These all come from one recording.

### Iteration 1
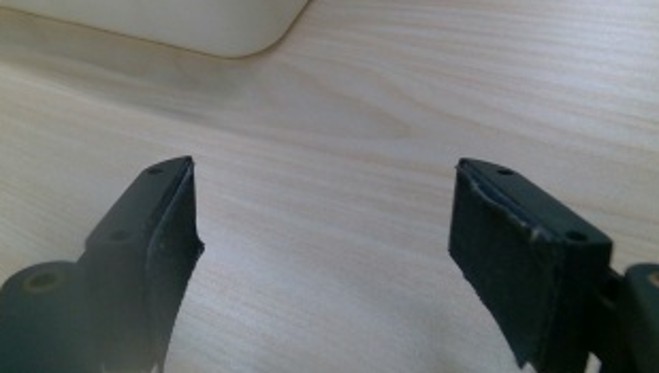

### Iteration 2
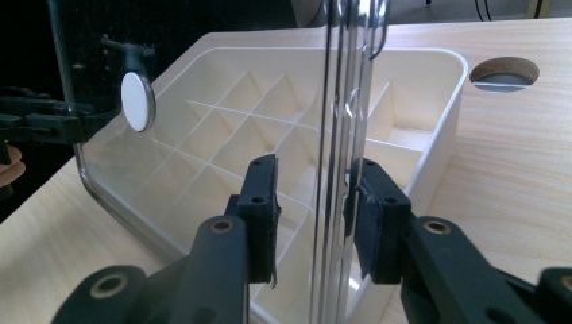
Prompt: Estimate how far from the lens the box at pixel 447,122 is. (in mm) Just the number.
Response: 173

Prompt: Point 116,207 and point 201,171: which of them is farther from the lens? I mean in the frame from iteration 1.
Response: point 201,171

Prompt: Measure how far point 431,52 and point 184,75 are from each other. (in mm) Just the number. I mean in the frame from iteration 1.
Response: 110

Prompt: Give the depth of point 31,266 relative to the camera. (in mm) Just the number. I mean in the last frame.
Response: 356

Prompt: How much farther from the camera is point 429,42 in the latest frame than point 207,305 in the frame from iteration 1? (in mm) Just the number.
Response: 182

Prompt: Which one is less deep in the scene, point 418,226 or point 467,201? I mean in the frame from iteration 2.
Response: point 418,226

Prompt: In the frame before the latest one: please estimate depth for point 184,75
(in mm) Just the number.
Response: 204

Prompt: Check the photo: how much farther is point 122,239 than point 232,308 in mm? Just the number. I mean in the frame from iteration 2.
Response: 273

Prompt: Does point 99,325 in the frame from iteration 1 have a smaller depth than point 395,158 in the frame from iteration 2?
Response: Yes.

